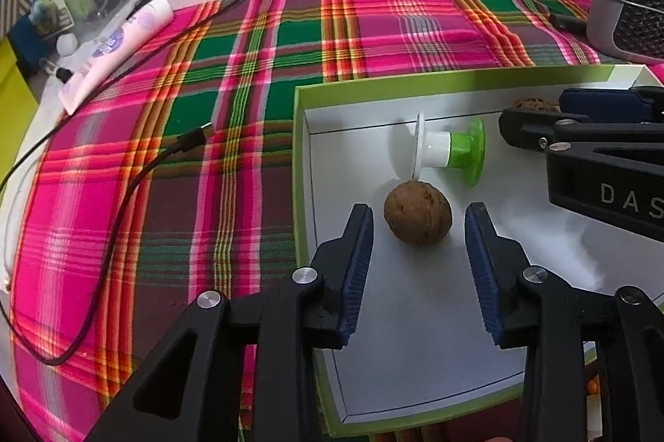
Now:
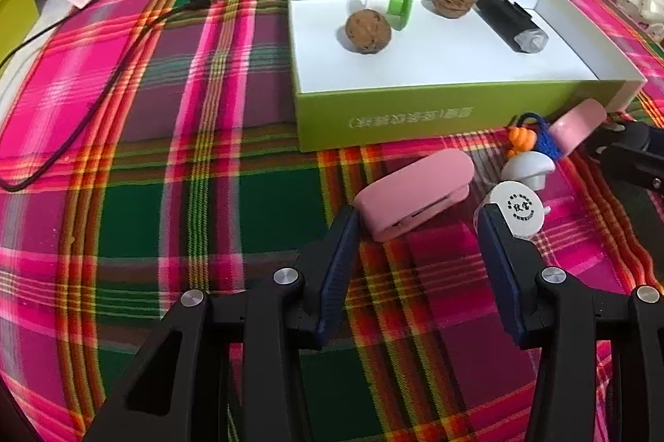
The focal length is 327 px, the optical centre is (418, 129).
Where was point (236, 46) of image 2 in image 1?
[241, 229]
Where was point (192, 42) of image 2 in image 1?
[188, 211]
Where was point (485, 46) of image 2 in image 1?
hidden
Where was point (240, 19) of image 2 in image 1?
[243, 175]
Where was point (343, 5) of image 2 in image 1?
[382, 142]
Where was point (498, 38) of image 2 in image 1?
hidden
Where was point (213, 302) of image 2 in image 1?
on the gripper
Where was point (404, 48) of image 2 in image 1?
hidden
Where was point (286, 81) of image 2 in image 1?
hidden
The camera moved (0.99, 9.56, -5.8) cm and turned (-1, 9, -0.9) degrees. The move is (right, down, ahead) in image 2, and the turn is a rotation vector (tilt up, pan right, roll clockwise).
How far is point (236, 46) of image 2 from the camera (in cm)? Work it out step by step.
In image 1: (241, 229)
Lens distortion: too large to triangulate
Depth ≈ 17.9 cm
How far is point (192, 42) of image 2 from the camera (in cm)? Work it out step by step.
In image 1: (188, 211)
Lens distortion: too large to triangulate
Depth ≈ 17.3 cm
